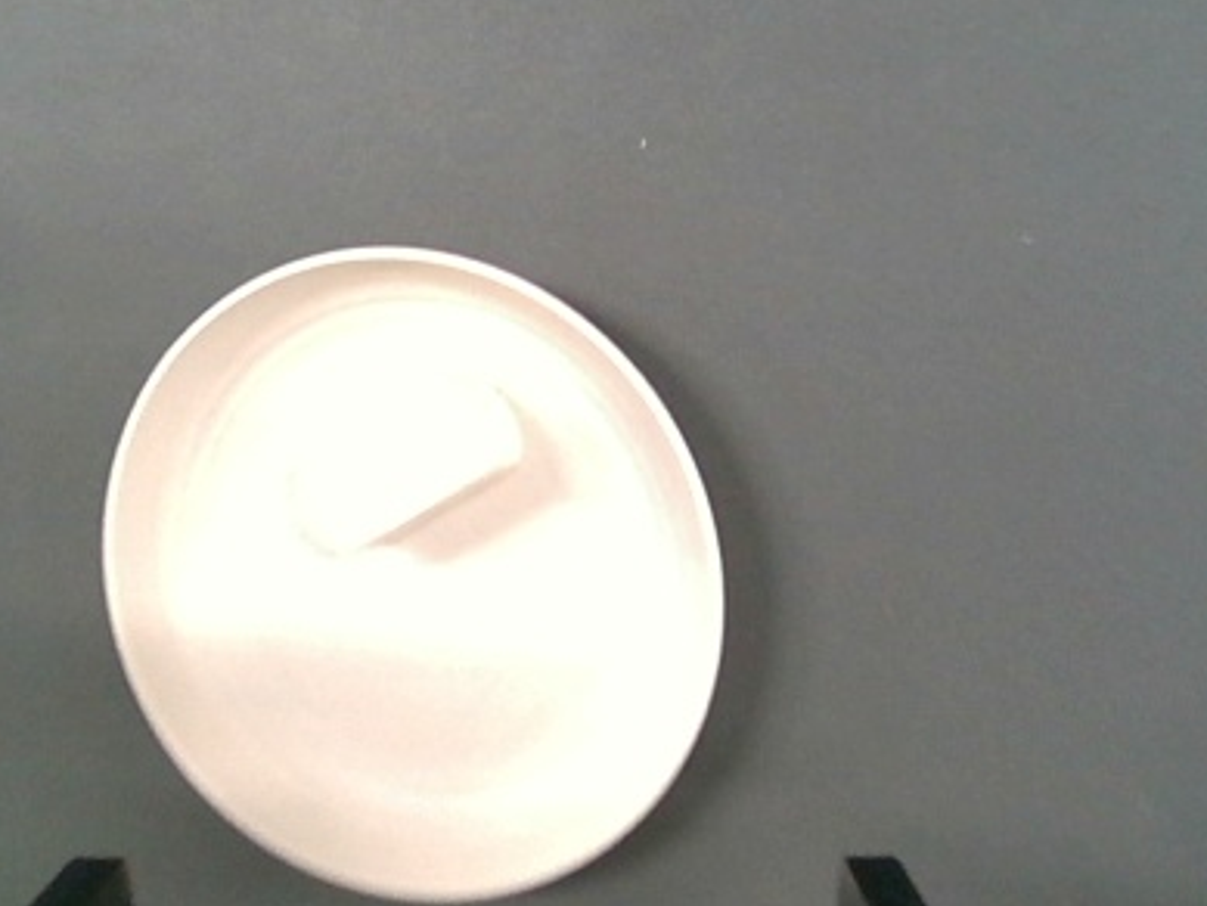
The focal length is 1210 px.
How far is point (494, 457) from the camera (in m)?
0.348
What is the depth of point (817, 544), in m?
0.347
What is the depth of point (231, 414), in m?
0.374
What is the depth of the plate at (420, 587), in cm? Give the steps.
Actual size: about 19.9 cm
Edge pixels: (412, 249), (412, 898)
Size in pixels = 898 - 249 = 649 px
Depth = focal length * actual size / size in pixels = 1210 * 19.9 / 649 = 37.1 cm
